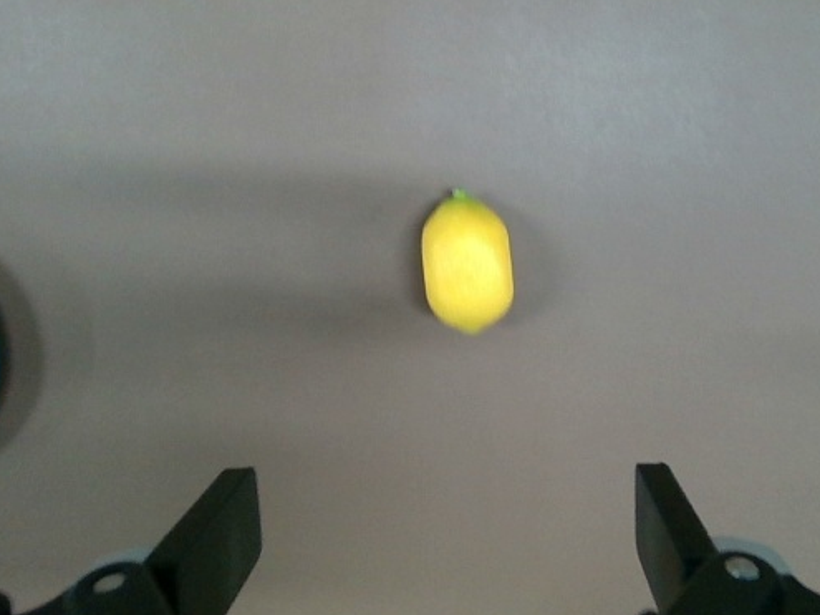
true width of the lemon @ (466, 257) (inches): 2.1
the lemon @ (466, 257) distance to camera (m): 0.386
